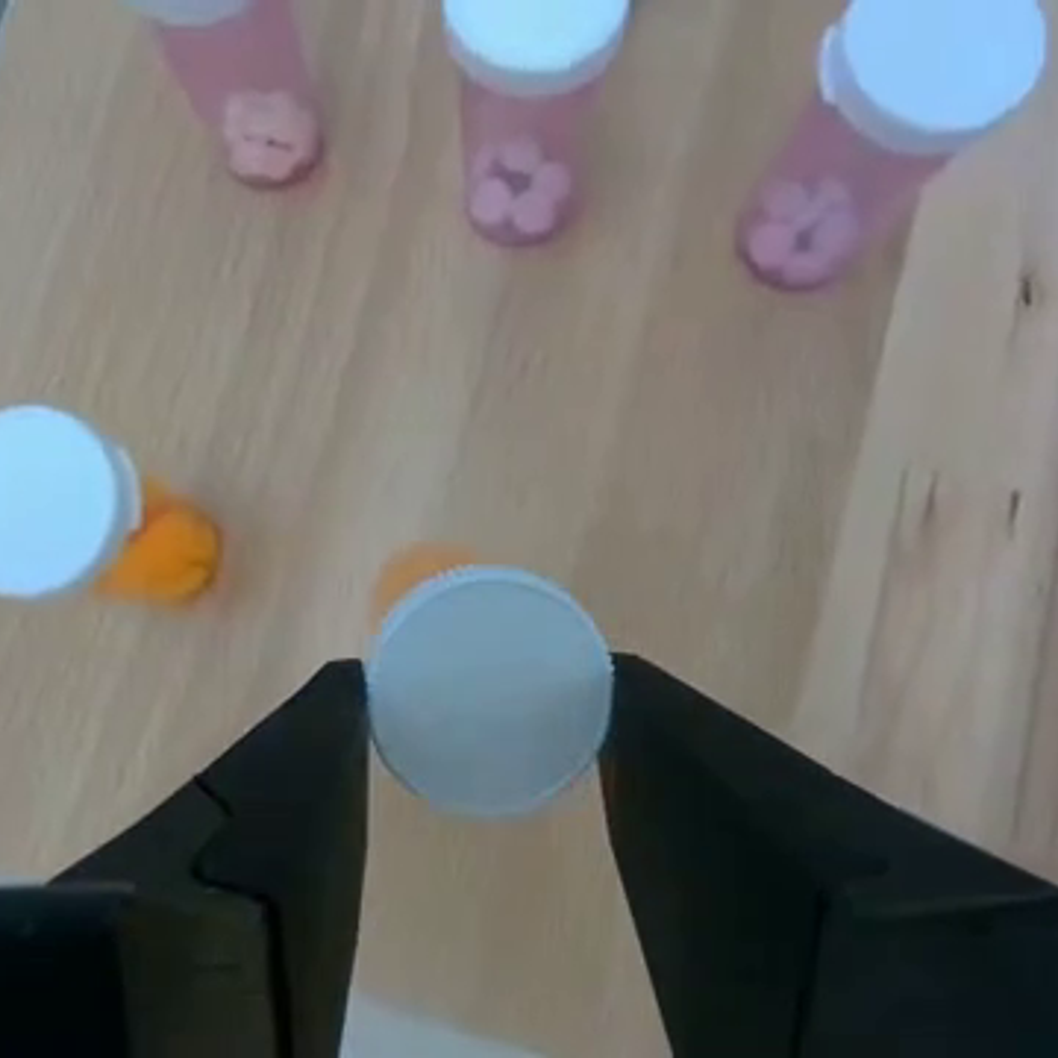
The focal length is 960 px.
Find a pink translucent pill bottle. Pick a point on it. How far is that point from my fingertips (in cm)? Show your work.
Where the fingertips would meet: at (479, 704), depth ≈ 11.0 cm
Pink translucent pill bottle: at (927, 60), depth ≈ 12.6 cm
Forward = object depth − fingertip depth = 12.6 − 11.0 = 1.6 cm
Right of the fingertips ≈ 6.1 cm
Down from the fingertips ≈ -8.3 cm
Total distance = √(forward² + right² + down²) = √(1.6² + 6.1² + (-8.3)²) = 10.4 cm
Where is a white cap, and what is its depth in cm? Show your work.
Location: (489, 656)
Opposite edges: (489, 568), (489, 815)
Apparent size = 815 − 568 = 247 px
Actual size ≈ 2.6 cm
Distance = focal length × actual size / apparent size = 960 × 2.6 / 247 = 10.1 cm
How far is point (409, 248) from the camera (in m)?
0.193
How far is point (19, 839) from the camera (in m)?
0.183
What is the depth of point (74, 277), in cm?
19.8
